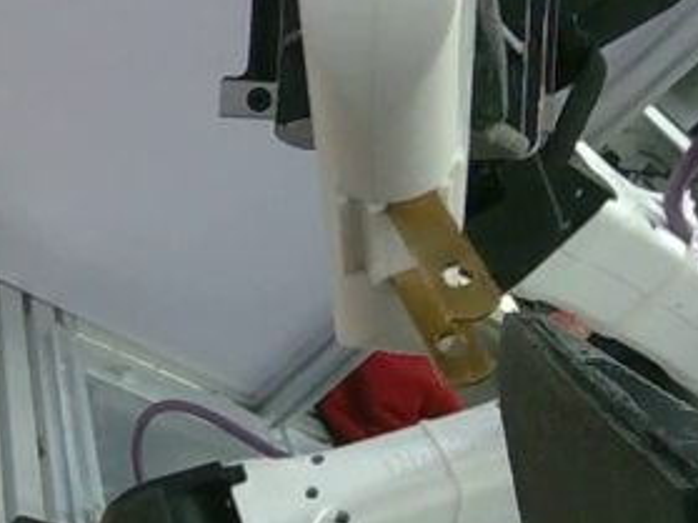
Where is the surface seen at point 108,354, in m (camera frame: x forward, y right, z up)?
(0.833, -0.189, -0.072)

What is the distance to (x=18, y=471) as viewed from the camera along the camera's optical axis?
2.189ft

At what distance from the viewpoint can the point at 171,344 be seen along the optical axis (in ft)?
2.927

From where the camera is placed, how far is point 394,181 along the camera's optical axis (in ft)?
0.401

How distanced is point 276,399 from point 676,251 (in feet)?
1.752

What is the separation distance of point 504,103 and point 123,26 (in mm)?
496

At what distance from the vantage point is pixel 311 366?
36.61 inches

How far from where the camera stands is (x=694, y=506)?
9.0 centimetres

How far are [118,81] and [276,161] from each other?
14.1 centimetres

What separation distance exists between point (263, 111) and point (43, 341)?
56.7 centimetres

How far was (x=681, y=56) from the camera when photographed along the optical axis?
83.0 cm

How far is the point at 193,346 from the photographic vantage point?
90.3 cm

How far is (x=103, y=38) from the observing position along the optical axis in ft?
2.262

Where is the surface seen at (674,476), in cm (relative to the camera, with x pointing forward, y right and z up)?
(9.5, 2.7, -1.8)

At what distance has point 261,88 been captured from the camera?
0.261 metres

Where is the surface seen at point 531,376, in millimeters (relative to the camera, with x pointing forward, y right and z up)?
(134, 21, -14)

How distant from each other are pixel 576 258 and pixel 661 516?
0.339 meters
